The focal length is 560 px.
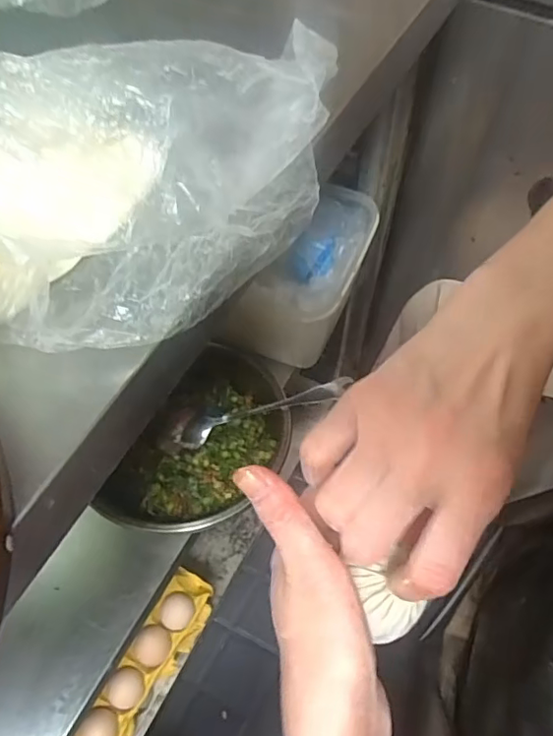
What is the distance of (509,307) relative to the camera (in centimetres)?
25.2

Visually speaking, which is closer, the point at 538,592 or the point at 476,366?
the point at 476,366

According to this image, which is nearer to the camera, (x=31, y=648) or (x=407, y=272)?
(x=31, y=648)

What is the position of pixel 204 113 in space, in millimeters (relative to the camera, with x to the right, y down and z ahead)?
(-29, -100, 236)

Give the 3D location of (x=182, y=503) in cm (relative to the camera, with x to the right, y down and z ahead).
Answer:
(-8.5, 12.4, 49.8)

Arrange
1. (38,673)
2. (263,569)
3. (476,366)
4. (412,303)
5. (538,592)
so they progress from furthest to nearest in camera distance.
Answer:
(263,569) > (412,303) > (38,673) > (538,592) > (476,366)

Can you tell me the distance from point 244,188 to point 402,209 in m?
0.684

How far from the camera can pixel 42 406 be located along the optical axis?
0.834 feet

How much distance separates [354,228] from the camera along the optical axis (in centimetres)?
60.3

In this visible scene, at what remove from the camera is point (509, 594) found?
37.6 centimetres

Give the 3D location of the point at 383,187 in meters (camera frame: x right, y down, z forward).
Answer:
(0.114, -0.190, 0.619)

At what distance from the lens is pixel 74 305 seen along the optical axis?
264 millimetres

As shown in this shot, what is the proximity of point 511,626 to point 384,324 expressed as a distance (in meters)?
0.678

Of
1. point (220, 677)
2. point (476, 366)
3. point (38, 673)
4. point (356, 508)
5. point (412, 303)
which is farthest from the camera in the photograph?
point (220, 677)

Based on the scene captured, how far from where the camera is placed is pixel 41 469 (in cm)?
25.4

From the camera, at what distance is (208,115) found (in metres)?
0.237

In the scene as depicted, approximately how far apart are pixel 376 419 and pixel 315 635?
8.9 centimetres

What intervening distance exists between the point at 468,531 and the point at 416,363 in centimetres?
7.5

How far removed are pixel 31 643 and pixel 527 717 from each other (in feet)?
1.268

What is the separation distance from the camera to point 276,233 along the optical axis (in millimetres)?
259

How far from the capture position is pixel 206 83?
240 millimetres

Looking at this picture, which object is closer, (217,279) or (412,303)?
(217,279)
